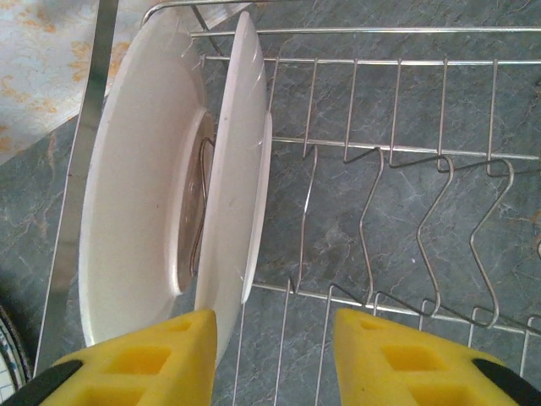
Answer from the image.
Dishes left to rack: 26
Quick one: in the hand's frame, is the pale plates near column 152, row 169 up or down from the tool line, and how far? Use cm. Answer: 2.7 up
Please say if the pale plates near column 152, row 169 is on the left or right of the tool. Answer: left
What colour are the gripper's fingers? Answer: The gripper's fingers are yellow.
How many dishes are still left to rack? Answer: There are 26 dishes left to rack.
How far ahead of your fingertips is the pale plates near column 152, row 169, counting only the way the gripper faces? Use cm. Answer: 5.1
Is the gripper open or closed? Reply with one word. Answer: Open
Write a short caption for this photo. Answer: Pale dishes stand at one end of a metal wire rack, with a gripper reaching in.
